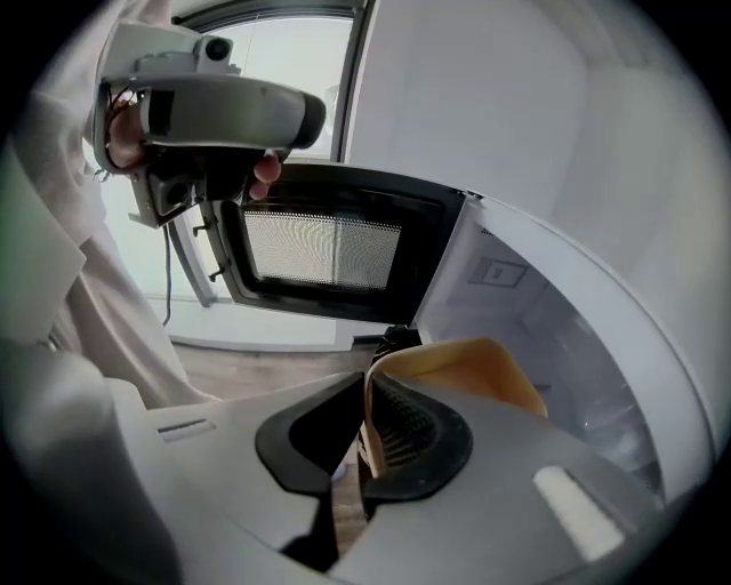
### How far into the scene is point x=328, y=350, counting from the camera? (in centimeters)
95.8 cm, roughly.

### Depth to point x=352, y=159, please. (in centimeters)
Close to 39.7 cm.

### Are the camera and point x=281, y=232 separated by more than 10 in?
no

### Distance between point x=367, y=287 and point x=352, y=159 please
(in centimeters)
Just about 37.0 cm.

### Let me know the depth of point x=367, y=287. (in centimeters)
Depth: 27.5 cm.

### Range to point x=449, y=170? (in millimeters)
Roughly 443 mm from the viewpoint.

